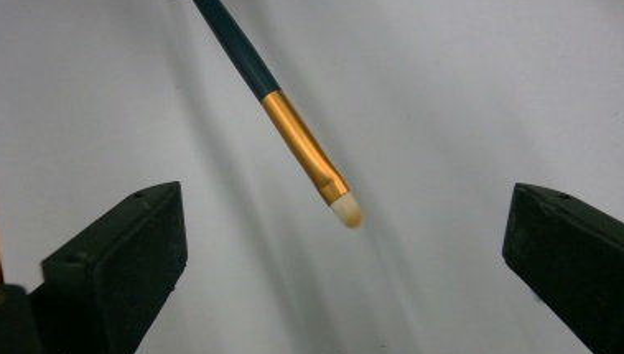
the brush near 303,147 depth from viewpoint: 0.096 m
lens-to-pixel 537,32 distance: 0.168 m
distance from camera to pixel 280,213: 0.152 m
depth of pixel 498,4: 0.172 m
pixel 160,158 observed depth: 0.158 m
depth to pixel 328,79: 0.165 m
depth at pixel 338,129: 0.159 m
